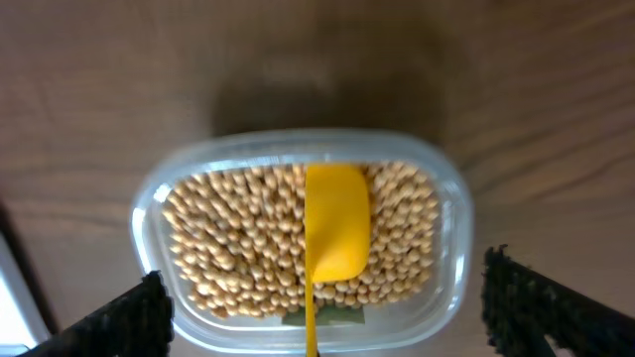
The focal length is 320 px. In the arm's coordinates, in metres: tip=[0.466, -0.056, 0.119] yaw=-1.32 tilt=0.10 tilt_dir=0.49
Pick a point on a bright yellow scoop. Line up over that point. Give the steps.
Bright yellow scoop: at (337, 223)
Where the gripper would land: (318, 212)
Offset right in the image ~ 0.009 m
Offset up in the image ~ -0.005 m
Image right, in the arm's axes = (cos(yaw), sin(yaw)) = (cos(-1.32), sin(-1.32)) = (0.248, -0.969)
Image up, in the arm's axes = (-sin(yaw), cos(yaw)) = (0.969, 0.248)
Move = offset right * image right + offset up * image up = 0.009 * (0.248, -0.969) + (-0.005) * (0.969, 0.248) = (-0.003, -0.010) m
Goal = tip + move = (0.466, -0.056) + (-0.003, -0.010) = (0.463, -0.066) m
Length of the move = sqrt((-0.003)**2 + (-0.010)**2) = 0.010 m
Lined up before moving (within 0.02 m)? 0.010 < 0.02, so yes
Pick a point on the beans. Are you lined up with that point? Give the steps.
Beans: at (228, 238)
Where the gripper would land: (318, 212)
Offset right in the image ~ -0.047 m
Offset up in the image ~ -0.021 m
Image right, in the arm's axes = (cos(yaw), sin(yaw)) = (cos(-1.32), sin(-1.32)) = (0.248, -0.969)
Image up, in the arm's axes = (-sin(yaw), cos(yaw)) = (0.969, 0.248)
Move = offset right * image right + offset up * image up = -0.047 * (0.248, -0.969) + (-0.021) * (0.969, 0.248) = (-0.032, 0.040) m
Goal = tip + move = (0.466, -0.056) + (-0.032, 0.040) = (0.434, -0.016) m
Length of the move = sqrt((-0.032)**2 + 0.040**2) = 0.051 m
Lined up (within 0.02 m)? 0.051 >= 0.02, so no
